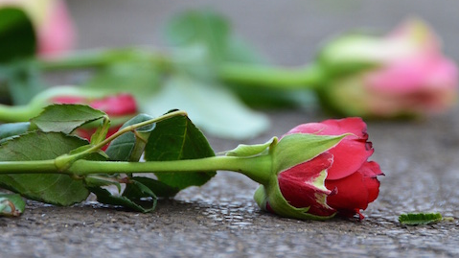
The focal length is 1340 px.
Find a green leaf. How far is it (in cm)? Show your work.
Position in the image: (209, 107)
Edges: (160, 91), (266, 129)
Size in pixels = sqrt((266 - 160)^2 + (129 - 91)^2) = 113 px
Physical size ≈ 6.1 cm
Distance from the camera = focal length * physical size / size in pixels = 1340 * 6.1 / 113 = 72.3 cm
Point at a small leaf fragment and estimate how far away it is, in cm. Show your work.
Position in the image: (420, 219)
Edges: (399, 220), (443, 218)
Size in pixels = sqrt((443 - 399)^2 + (220 - 218)^2) = 44 px
Physical size ≈ 1.8 cm
Distance from the camera = focal length * physical size / size in pixels = 1340 * 1.8 / 44 = 54.8 cm
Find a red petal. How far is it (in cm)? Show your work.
Position in the image: (334, 128)
Edges: (286, 133), (366, 127)
Size in pixels = sqrt((366 - 286)^2 + (133 - 127)^2) = 80 px
Physical size ≈ 3.0 cm
Distance from the camera = focal length * physical size / size in pixels = 1340 * 3.0 / 80 = 50.2 cm
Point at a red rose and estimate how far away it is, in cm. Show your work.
Position in the image: (325, 173)
Edges: (263, 207), (372, 146)
Size in pixels = sqrt((372 - 263)^2 + (207 - 146)^2) = 125 px
Physical size ≈ 4.6 cm
Distance from the camera = focal length * physical size / size in pixels = 1340 * 4.6 / 125 = 49.3 cm
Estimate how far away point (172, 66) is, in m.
0.752
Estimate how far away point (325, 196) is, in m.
0.494
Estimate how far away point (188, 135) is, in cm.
49.9
